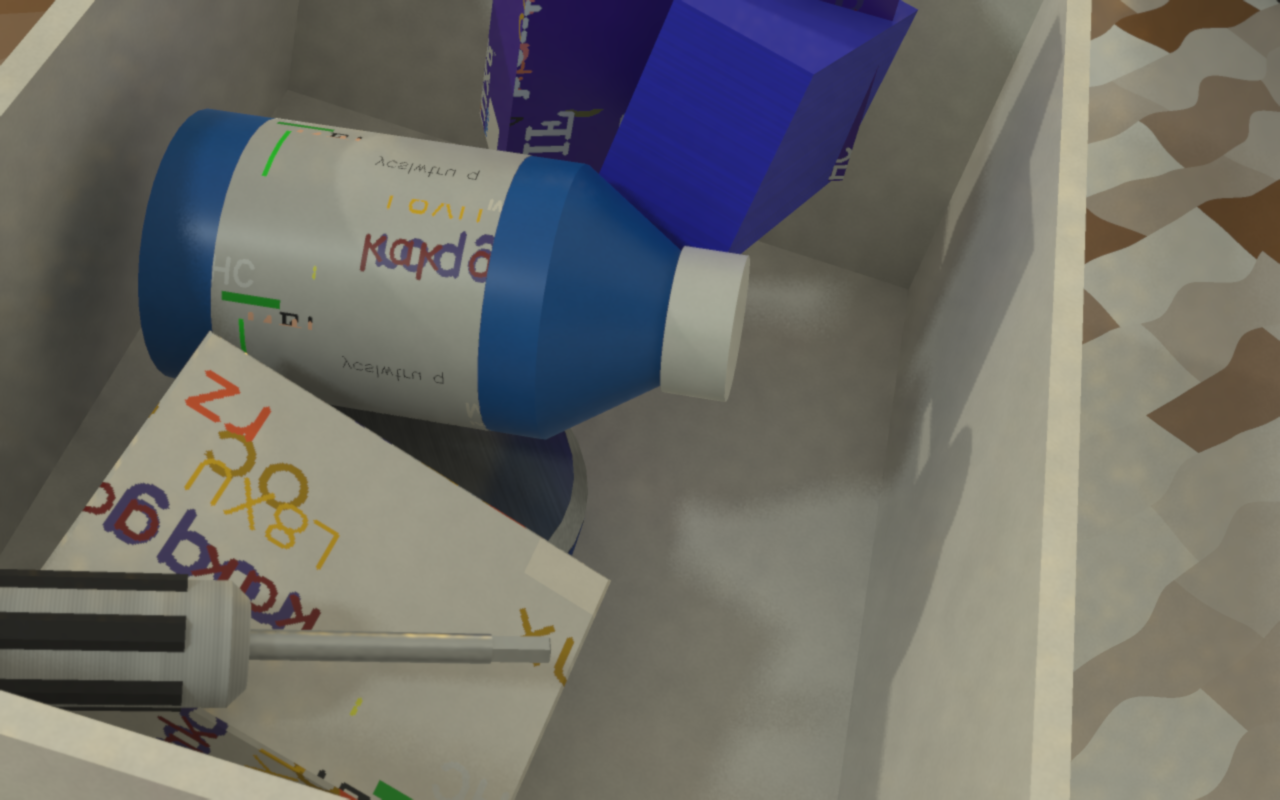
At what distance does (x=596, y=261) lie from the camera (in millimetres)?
349

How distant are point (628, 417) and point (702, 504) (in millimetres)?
32

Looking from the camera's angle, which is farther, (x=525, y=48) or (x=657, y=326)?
(x=525, y=48)

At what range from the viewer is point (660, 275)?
1.167 feet

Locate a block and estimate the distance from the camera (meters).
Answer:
[745, 113], 0.367 meters

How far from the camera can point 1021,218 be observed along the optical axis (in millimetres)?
397

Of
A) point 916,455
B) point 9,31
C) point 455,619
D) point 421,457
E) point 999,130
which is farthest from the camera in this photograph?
point 9,31

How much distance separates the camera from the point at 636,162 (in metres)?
0.380

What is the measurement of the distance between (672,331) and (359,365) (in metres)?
0.062

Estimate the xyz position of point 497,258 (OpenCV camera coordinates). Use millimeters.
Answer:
(-27, -27, 344)

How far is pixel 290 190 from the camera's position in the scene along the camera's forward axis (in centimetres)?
35.2

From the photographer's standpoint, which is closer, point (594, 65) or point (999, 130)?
point (594, 65)

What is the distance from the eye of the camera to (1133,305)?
0.551 metres

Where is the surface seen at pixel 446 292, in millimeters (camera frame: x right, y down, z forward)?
(-37, -20, 345)

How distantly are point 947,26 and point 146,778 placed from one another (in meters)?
0.311

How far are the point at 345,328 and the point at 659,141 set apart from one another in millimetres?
77

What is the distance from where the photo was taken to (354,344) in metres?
0.352

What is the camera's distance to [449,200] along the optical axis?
0.349 metres
